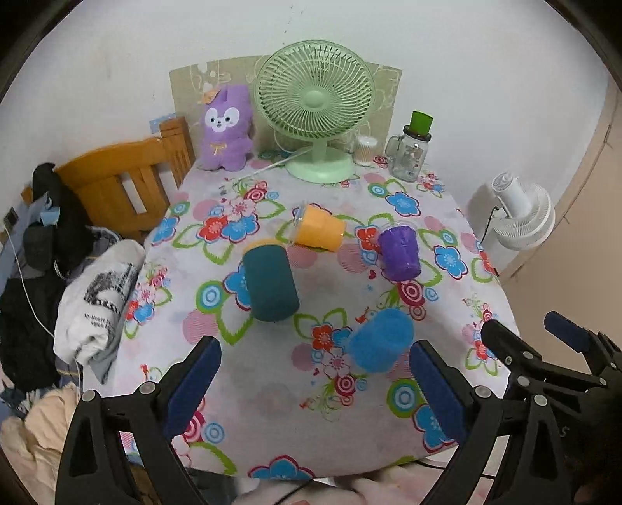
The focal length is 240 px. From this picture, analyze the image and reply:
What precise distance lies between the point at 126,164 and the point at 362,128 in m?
0.715

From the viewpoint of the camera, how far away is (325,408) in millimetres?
263

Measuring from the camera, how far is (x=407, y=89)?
0.473 meters

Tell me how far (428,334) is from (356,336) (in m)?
0.130

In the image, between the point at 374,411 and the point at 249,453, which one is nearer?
the point at 249,453

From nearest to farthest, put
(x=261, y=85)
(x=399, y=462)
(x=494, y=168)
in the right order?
1. (x=399, y=462)
2. (x=261, y=85)
3. (x=494, y=168)

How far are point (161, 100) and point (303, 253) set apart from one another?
0.588 metres

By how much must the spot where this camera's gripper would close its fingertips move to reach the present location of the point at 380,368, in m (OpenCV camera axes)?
(0.084, 0.088, 0.143)

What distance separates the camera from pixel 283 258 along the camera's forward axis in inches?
13.17

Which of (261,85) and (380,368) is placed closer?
(380,368)

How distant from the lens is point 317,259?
396mm

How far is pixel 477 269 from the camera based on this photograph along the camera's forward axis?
1.346 feet

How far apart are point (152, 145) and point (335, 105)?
1.683ft

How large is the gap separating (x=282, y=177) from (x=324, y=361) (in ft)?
1.397

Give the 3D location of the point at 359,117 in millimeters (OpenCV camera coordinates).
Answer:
(88, -290, 378)

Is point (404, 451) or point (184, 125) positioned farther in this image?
point (184, 125)

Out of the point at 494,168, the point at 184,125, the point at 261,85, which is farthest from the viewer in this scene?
the point at 494,168

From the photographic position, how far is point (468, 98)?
0.459 m

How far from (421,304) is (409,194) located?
1.013 feet

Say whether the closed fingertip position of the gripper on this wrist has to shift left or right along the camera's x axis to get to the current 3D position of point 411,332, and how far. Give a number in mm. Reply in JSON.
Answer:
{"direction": "right", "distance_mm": 111}

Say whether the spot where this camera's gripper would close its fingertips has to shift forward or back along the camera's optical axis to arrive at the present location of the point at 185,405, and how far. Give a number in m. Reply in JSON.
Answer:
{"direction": "back", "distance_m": 0.059}

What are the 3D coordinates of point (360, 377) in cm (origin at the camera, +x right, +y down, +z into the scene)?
(6.3, 14.1, 28.9)

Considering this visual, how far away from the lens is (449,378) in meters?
0.075

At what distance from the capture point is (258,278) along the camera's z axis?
1.013 feet

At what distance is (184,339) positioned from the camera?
299 millimetres

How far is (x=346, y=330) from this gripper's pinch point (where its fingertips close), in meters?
0.208

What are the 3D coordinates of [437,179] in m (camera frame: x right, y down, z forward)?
(0.367, -0.268, 0.600)
